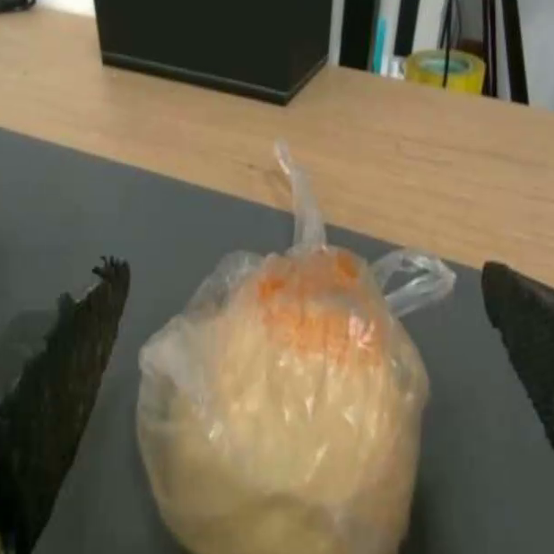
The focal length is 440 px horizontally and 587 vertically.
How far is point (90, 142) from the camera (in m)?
0.307
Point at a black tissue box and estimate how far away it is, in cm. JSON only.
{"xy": [226, 21], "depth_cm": 36.3}
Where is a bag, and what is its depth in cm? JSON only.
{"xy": [282, 398], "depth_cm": 11.2}
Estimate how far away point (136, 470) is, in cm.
15.3
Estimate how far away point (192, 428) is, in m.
0.112
